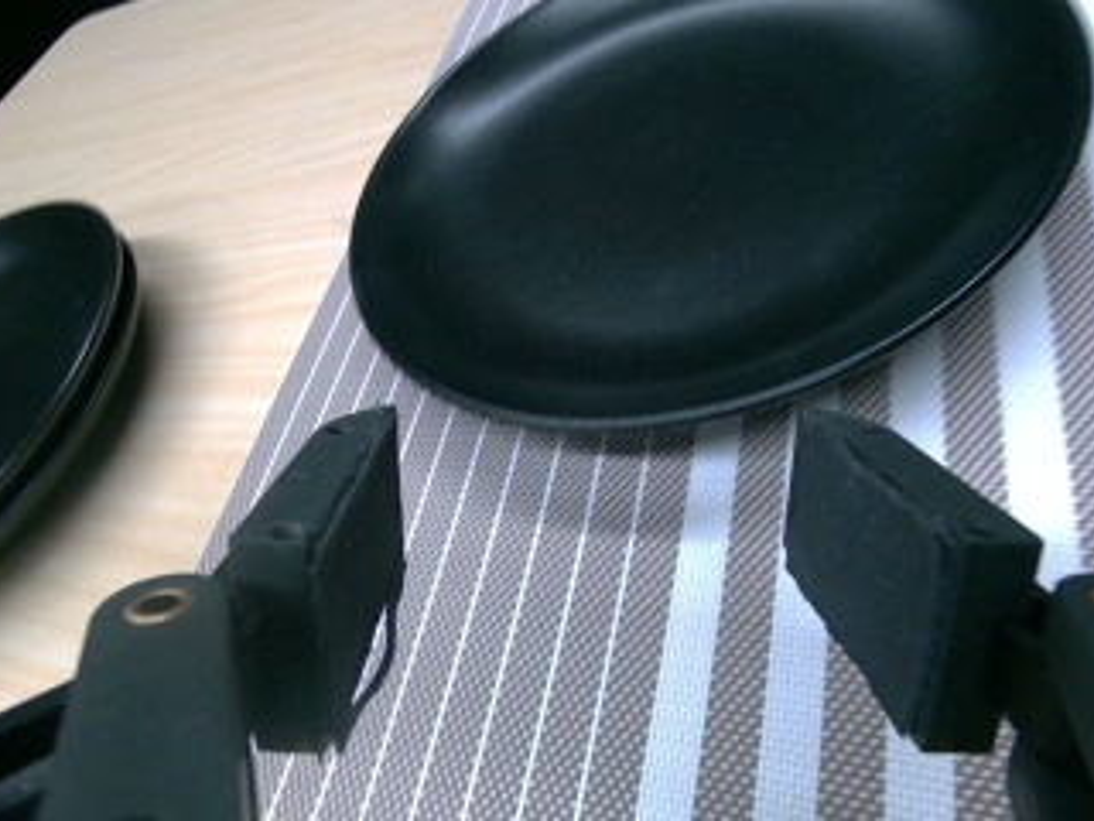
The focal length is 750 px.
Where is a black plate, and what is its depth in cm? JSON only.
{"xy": [695, 193], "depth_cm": 23.1}
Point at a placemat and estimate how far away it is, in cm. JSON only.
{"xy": [620, 682], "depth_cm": 16.5}
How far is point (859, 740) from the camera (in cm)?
14.2
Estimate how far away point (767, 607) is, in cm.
16.2
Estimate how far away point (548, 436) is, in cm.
21.0
